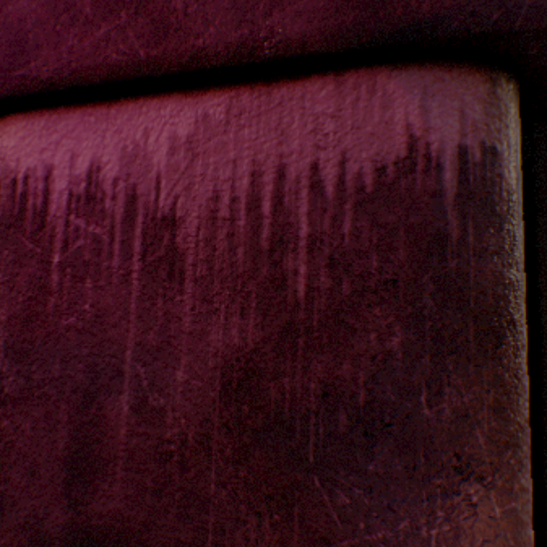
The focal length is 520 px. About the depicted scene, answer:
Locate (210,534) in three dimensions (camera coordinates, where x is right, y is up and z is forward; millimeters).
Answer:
(-318, -1260, 2470)

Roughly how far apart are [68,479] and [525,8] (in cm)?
319

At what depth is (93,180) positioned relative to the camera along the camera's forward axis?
2935 millimetres

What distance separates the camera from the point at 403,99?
2613 mm

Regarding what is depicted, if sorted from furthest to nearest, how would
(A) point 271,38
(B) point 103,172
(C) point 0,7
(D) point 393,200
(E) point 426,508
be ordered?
(C) point 0,7 > (B) point 103,172 > (A) point 271,38 > (D) point 393,200 > (E) point 426,508

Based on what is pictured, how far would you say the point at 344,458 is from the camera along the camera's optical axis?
2.40m

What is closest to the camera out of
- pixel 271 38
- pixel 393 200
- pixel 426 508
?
pixel 426 508

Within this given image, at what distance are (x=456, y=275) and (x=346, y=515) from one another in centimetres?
118

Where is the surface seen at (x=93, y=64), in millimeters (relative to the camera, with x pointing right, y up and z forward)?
(-1074, 1234, 2967)

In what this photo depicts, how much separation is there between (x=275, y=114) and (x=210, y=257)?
82cm

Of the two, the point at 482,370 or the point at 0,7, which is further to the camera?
the point at 0,7

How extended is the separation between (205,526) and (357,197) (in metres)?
1.76

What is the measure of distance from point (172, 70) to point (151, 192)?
0.68 m

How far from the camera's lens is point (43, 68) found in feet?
10.0

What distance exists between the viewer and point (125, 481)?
260 centimetres

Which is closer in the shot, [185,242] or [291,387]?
[291,387]

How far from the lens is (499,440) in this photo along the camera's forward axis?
237 cm

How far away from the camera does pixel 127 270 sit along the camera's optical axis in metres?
2.79

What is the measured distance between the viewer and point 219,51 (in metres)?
2.79

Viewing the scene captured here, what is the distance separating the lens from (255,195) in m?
2.70

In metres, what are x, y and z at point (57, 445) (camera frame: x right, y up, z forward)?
(-1.19, -0.95, 2.72)

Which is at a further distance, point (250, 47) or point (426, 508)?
point (250, 47)

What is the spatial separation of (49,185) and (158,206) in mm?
756
